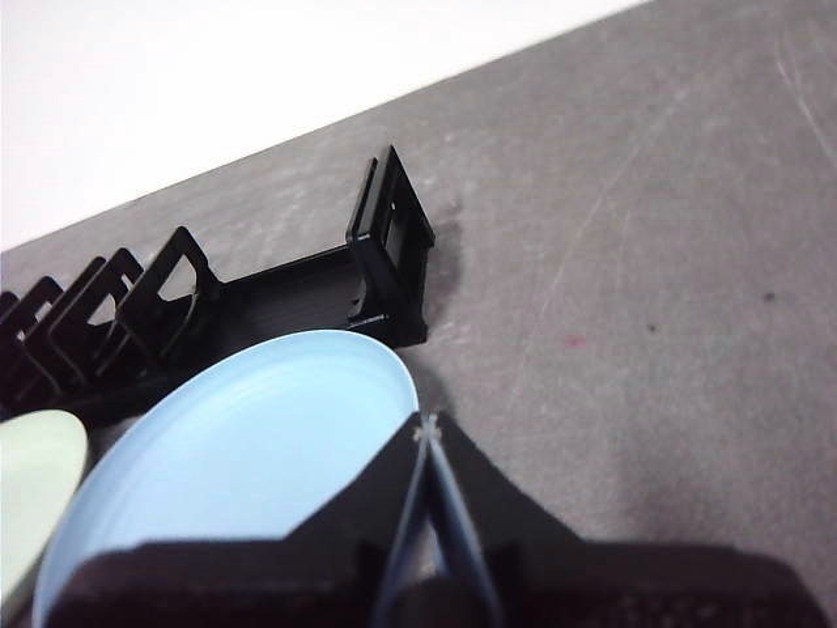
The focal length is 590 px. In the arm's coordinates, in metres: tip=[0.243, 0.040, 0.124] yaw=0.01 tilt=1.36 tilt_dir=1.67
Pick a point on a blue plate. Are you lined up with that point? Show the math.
Blue plate: at (256, 441)
Spot straight below the gripper: below the image
Error right in the image ≈ -0.141 m
Error up in the image ≈ 0.134 m
Image right, in the arm's axes = (cos(yaw), sin(yaw)) = (cos(0.01), sin(0.01)) = (1.000, 0.010)
Image up, in the arm's axes = (-sin(yaw), cos(yaw)) = (-0.010, 1.000)
Move = error right · image right + error up · image up = -0.141 · (1.000, 0.010) + 0.134 · (-0.010, 1.000) = (-0.142, 0.133) m
Goal = tip + move = (0.243, 0.040) + (-0.142, 0.133) = (0.101, 0.173) m
Distance to move = √((-0.142)² + 0.133²) = 0.195 m
Lined up (within 0.02 m)? 0.195 ≥ 0.02, so no
